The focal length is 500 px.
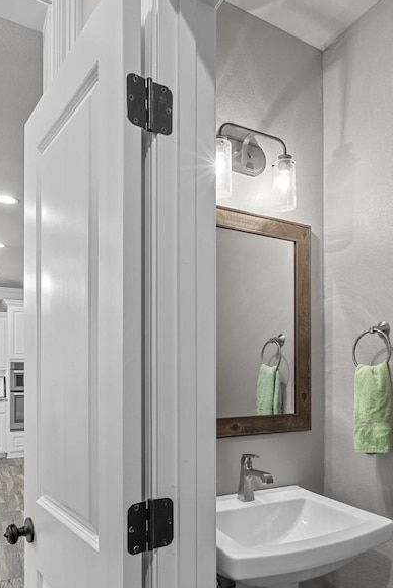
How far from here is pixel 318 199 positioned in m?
2.08

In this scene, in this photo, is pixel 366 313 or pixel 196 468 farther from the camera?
pixel 366 313

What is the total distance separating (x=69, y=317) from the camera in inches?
43.9

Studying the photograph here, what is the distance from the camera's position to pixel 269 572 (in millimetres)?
1164

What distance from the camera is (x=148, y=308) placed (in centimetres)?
91

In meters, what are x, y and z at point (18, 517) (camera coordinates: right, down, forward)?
(-1.64, 2.07, 4.41)

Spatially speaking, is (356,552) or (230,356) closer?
(356,552)

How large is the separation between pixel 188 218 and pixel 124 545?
2.00 feet

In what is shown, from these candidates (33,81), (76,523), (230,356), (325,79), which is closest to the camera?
(76,523)

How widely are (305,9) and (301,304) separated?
107 centimetres

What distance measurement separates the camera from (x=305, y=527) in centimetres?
163

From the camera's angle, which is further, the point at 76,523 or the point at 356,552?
the point at 356,552

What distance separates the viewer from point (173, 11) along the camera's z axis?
102cm

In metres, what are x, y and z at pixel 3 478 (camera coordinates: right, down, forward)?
(-2.48, 2.38, 6.22)

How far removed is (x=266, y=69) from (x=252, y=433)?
1.37m

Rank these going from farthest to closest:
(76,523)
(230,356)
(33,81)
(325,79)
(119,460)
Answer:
(33,81) > (325,79) > (230,356) > (76,523) > (119,460)

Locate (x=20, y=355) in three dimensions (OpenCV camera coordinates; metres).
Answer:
(-2.78, 1.00, 7.93)

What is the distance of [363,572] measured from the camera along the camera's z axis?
1704 millimetres

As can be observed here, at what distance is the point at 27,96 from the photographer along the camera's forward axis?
9.08 ft

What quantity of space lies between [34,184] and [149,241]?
2.14 feet

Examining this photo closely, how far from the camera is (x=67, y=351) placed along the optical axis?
1111 millimetres

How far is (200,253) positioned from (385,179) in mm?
1115

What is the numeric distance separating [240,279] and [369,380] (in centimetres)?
58
